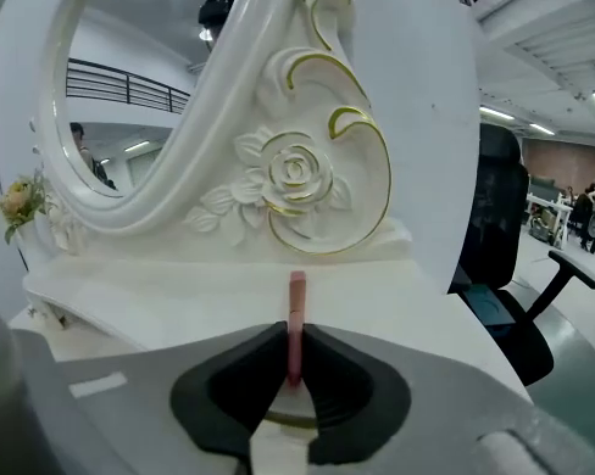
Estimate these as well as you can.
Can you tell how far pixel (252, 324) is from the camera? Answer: about 13.4 cm
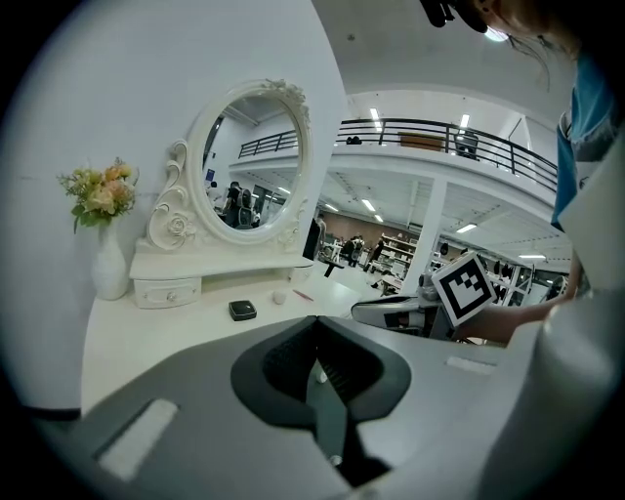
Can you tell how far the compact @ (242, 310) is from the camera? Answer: about 35.6 cm
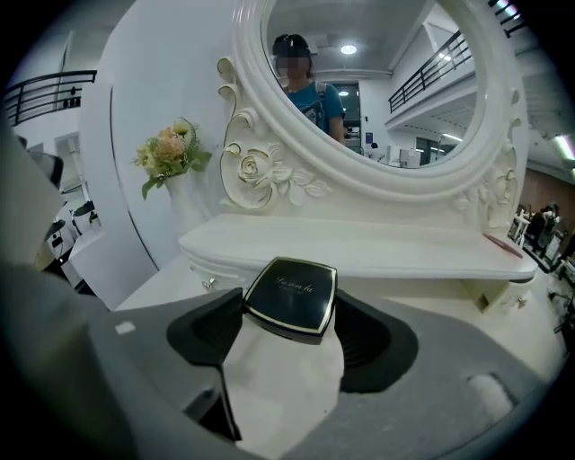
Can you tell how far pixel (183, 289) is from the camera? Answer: about 21.8 cm
